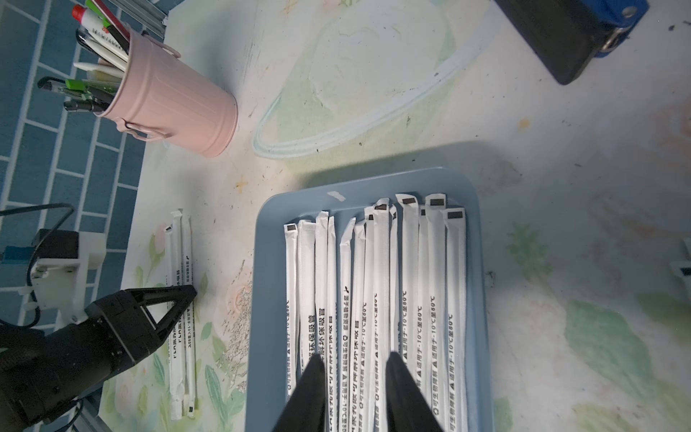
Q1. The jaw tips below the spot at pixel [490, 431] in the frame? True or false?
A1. false

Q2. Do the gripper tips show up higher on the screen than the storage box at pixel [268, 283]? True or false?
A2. false

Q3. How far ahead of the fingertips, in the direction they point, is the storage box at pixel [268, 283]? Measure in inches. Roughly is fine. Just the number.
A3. 5

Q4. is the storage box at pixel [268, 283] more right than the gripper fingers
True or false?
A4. false

